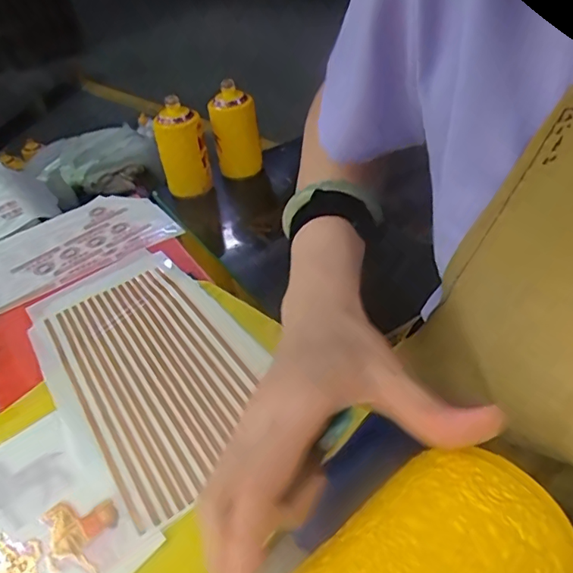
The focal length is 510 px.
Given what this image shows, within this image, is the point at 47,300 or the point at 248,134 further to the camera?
the point at 248,134

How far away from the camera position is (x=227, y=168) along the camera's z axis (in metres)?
1.112

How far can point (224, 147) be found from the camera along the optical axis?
1095 mm

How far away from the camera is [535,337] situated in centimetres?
22.9

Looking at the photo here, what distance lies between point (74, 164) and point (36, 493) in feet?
4.404

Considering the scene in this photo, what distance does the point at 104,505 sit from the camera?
0.355 metres

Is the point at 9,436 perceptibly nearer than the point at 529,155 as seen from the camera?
No

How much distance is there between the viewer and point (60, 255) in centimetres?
60.6

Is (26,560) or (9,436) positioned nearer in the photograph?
(26,560)

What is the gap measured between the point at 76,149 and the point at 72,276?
1.152 meters

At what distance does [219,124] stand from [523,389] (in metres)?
0.949

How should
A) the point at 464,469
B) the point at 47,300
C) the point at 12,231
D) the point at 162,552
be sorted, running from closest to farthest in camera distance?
the point at 464,469 < the point at 162,552 < the point at 47,300 < the point at 12,231

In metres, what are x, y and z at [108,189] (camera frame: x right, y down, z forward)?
(-0.518, -0.283, 1.483)

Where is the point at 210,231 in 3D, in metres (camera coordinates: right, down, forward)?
(-0.157, -0.113, 1.052)

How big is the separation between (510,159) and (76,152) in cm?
156.7

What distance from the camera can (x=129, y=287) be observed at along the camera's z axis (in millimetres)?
546

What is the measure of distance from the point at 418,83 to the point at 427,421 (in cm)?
17.0

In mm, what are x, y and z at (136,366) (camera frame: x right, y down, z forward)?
(-145, 77, 492)

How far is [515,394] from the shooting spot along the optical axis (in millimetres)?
250

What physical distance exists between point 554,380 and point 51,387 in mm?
395

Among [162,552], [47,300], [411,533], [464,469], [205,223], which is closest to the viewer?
[411,533]

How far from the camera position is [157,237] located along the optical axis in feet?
2.006

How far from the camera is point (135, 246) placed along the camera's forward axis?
0.598 metres
